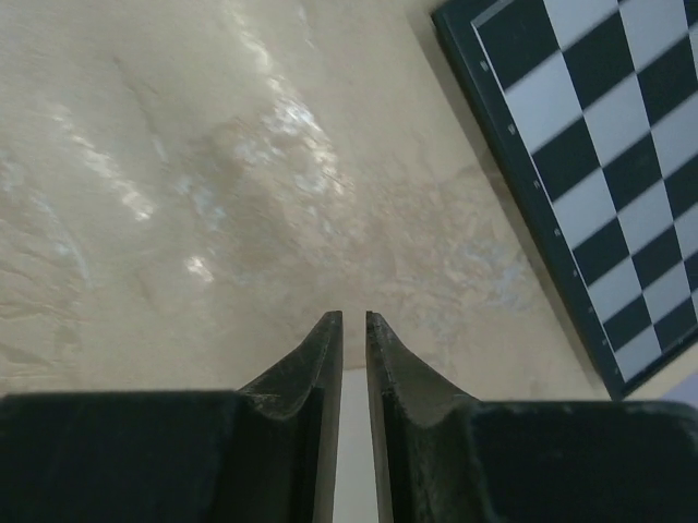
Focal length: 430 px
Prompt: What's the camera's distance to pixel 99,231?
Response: Pixel 99,231 appears at a camera distance of 19.8cm.

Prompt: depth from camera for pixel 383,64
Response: From the lens, pixel 383,64 is about 20.7cm away.

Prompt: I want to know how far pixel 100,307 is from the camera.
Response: The estimated depth of pixel 100,307 from the camera is 21.1cm.

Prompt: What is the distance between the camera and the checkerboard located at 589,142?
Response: The distance from the camera to the checkerboard located at 589,142 is 23.3cm.

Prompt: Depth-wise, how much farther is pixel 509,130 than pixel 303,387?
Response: How much farther pixel 509,130 is than pixel 303,387 from the camera: 13.5cm.

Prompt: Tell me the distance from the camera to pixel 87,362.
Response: Pixel 87,362 has a depth from the camera of 22.0cm.

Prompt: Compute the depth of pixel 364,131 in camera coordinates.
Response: The distance between the camera and pixel 364,131 comes out to 21.6cm.

